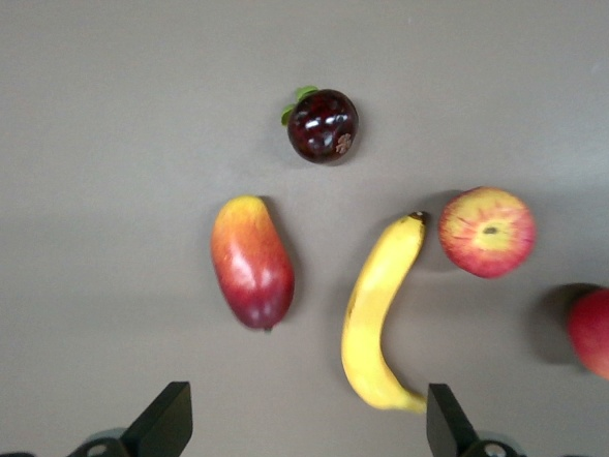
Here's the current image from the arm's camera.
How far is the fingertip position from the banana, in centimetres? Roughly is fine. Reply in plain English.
The distance from the fingertips to the banana is 20 centimetres.
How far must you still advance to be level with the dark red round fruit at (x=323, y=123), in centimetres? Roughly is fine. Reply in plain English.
Projected onto the approach axis, the distance from the fingertips to the dark red round fruit at (x=323, y=123) comes to 17 centimetres.
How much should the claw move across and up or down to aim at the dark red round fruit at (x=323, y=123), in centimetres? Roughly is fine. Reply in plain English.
Centering the claw on the dark red round fruit at (x=323, y=123) means moving it 0 centimetres right and 15 centimetres up.
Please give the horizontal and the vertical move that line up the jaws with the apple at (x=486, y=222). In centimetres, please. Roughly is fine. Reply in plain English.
In the wrist camera view, aligning the jaws with the apple at (x=486, y=222) takes a move of 13 centimetres right and 7 centimetres up.
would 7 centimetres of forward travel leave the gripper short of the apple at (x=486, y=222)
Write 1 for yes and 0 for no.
1
